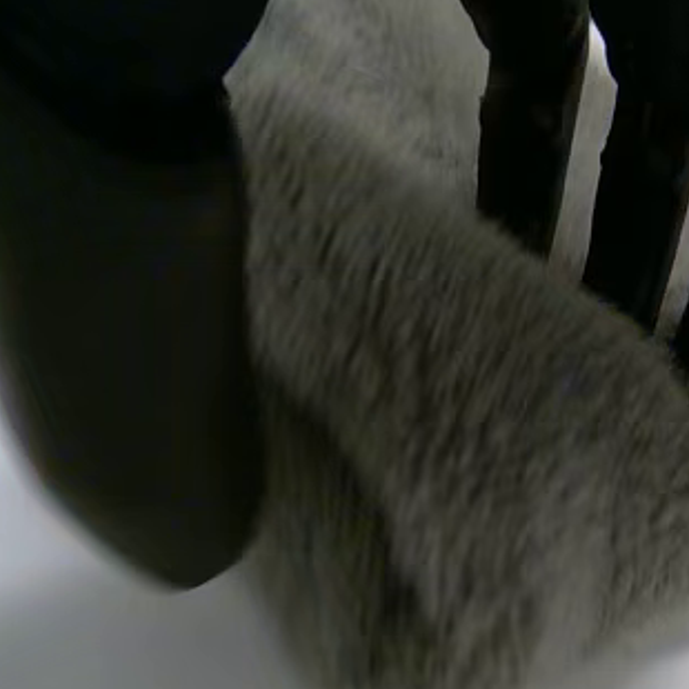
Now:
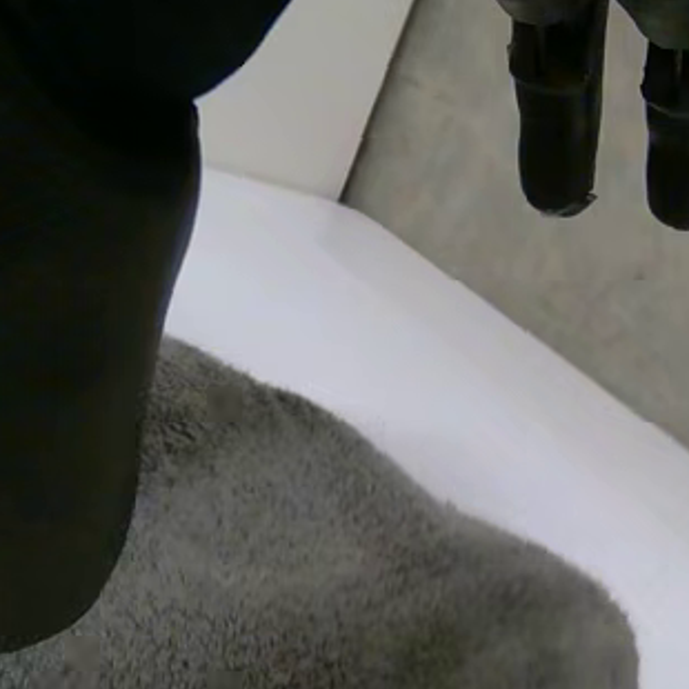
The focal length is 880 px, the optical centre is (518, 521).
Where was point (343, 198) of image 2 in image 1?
out of view
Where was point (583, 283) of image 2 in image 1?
out of view
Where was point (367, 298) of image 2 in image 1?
out of view
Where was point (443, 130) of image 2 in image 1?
out of view
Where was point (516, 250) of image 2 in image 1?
out of view
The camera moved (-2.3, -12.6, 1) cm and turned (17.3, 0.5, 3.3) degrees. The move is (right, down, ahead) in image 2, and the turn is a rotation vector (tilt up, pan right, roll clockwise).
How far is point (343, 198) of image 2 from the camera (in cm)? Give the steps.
Same point in image 1: out of view, so can't triangulate
Estimated depth ≈ 93.7 cm
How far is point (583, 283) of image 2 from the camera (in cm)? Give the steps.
Same point in image 1: out of view, so can't triangulate
Estimated depth ≈ 77.6 cm
